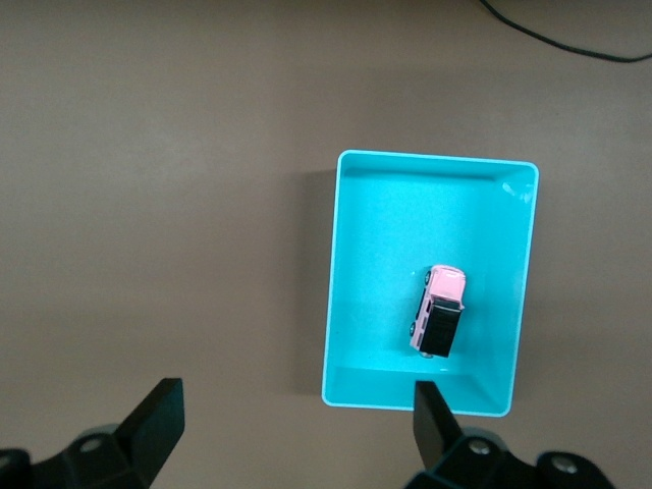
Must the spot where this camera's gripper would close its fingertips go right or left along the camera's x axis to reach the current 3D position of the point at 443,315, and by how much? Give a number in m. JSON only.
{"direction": "right", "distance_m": 0.167}

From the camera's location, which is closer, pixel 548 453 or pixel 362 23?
pixel 548 453

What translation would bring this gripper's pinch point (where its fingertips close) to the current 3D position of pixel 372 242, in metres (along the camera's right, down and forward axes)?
(0.075, -0.064, 0.417)

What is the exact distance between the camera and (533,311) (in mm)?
587

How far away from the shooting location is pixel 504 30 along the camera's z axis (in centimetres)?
55.0

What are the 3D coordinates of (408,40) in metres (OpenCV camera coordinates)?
(0.112, -0.291, 0.553)

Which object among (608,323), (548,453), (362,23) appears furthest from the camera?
(608,323)

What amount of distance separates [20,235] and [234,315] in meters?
0.340

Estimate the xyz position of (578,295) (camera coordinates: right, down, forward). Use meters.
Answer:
(0.373, 0.074, 0.584)

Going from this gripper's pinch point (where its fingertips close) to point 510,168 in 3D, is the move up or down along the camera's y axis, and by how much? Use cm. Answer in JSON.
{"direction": "up", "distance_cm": 15.6}

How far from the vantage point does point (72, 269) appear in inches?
23.10

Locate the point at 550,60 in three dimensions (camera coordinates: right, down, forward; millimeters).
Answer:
(315, -263, 554)

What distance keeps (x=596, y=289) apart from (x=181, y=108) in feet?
2.183

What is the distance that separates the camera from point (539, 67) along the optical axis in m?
0.555

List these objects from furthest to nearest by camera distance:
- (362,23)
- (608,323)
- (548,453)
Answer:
1. (608,323)
2. (362,23)
3. (548,453)

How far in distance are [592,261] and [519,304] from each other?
0.635ft

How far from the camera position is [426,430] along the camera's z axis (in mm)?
129

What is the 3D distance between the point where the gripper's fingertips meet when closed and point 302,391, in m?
0.468

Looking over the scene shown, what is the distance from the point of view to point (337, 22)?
551mm

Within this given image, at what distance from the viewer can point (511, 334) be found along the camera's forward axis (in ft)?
1.613

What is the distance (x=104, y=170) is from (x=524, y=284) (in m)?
0.595

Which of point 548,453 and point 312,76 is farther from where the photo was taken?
point 312,76

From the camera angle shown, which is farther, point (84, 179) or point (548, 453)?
point (84, 179)

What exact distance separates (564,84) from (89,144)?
691 mm

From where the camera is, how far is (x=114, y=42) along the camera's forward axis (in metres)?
0.556

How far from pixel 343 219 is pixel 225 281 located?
0.650 ft

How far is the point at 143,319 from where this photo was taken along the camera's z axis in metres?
0.593
